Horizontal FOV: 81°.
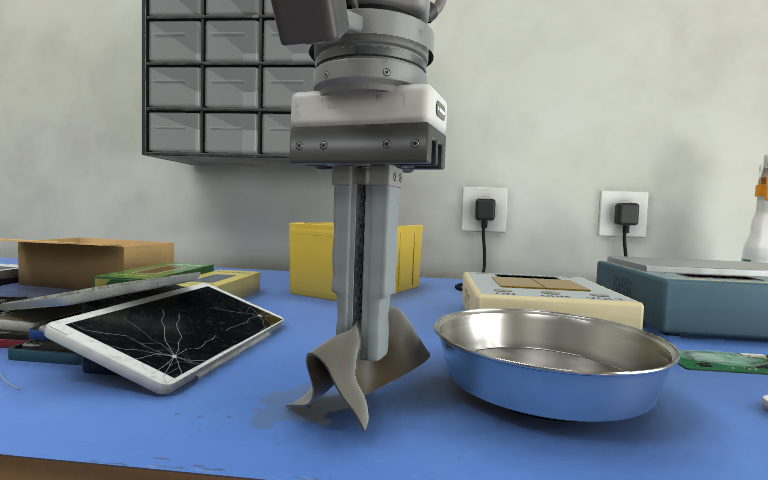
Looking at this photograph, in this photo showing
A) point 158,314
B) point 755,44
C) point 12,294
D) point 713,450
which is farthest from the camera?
point 755,44

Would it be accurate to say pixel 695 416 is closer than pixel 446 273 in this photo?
Yes

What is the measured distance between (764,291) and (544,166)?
43.6 cm

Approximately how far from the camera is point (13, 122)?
0.94 meters

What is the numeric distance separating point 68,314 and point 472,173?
661mm

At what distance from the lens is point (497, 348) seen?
363 millimetres

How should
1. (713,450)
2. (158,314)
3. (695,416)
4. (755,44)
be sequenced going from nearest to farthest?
1. (713,450)
2. (695,416)
3. (158,314)
4. (755,44)

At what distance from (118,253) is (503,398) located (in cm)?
54.4

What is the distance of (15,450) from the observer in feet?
0.70

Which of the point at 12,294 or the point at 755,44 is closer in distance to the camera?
the point at 12,294

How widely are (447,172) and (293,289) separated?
1.278 feet

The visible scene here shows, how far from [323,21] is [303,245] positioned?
45.9cm

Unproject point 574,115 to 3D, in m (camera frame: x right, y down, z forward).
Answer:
(0.349, -0.228, 0.823)

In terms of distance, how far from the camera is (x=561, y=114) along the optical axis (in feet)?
2.71

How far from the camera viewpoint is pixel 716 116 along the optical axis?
79.9cm

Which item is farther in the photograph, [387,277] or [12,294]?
[12,294]

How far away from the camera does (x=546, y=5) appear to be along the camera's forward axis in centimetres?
81.7

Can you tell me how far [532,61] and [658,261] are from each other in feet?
1.46

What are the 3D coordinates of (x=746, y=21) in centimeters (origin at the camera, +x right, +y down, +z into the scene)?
(63.3, -38.2, 78.5)

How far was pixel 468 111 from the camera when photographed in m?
0.84

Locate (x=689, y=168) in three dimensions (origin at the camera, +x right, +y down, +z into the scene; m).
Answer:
(0.549, -0.129, 0.809)

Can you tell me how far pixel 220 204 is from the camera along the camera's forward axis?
2.960ft

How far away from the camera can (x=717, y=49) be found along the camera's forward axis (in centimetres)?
79.3
